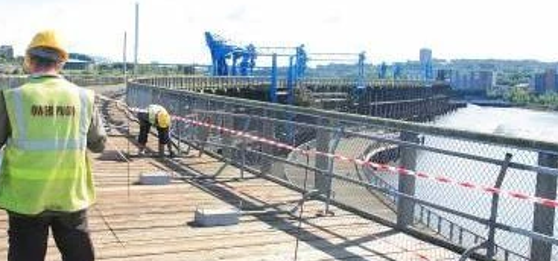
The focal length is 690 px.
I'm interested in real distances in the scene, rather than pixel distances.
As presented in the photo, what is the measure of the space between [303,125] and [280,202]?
1.14m

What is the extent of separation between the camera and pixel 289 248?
706 centimetres

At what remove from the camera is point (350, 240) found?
7417mm

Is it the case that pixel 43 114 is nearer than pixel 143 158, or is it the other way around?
pixel 43 114

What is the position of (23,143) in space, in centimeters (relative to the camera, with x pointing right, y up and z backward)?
(-135, -7, -361)

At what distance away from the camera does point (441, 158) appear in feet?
26.9

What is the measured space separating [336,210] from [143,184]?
3.30m

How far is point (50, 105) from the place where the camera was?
11.8 feet

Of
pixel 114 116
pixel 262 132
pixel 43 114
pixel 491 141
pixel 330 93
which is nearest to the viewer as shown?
pixel 43 114

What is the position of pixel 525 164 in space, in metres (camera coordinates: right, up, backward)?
(2.11, -0.29, -5.98)

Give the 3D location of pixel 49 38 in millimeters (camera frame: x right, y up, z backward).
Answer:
(-1238, 496, -3694)

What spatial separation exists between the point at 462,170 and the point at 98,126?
5572mm

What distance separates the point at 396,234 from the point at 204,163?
21.3 ft

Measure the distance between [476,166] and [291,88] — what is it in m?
49.1

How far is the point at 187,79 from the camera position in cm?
4252

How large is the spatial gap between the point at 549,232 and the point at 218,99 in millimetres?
8702

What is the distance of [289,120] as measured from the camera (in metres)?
11.3

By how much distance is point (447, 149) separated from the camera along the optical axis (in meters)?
7.11

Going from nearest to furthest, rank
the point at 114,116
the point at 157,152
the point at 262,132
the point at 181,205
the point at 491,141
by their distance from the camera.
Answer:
the point at 491,141 < the point at 181,205 < the point at 262,132 < the point at 157,152 < the point at 114,116

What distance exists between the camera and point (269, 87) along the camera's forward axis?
61.3m

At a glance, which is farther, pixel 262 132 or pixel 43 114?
pixel 262 132

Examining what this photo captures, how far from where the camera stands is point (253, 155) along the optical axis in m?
13.3
